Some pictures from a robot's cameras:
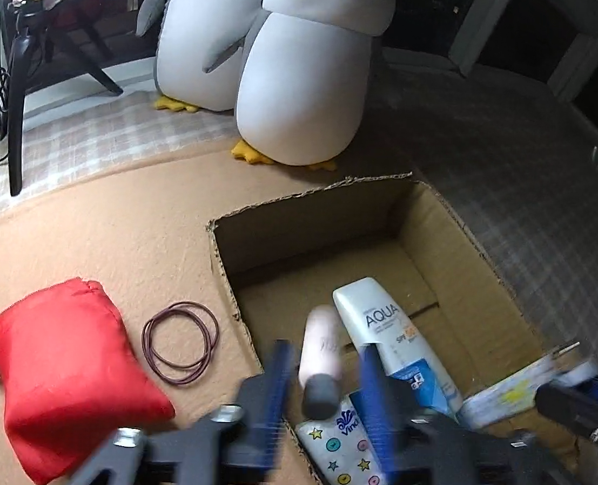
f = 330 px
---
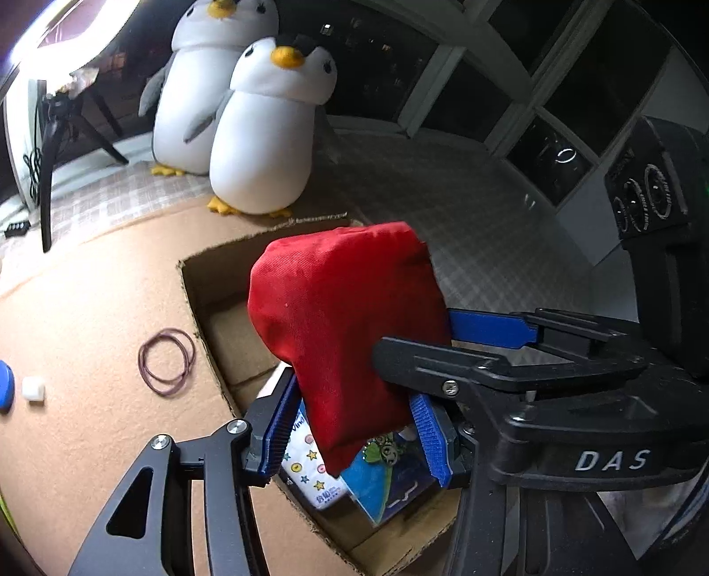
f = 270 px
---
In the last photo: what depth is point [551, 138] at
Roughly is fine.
0.88 metres
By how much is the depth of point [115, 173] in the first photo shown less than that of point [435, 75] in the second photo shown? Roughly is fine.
0.24 metres
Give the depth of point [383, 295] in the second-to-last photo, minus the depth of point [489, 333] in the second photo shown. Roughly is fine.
0.08 metres
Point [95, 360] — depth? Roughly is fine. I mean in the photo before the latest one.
0.15 metres
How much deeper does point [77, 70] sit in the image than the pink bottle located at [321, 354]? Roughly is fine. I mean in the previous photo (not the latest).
0.22 metres
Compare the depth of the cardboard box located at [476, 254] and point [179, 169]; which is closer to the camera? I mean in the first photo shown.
the cardboard box located at [476, 254]
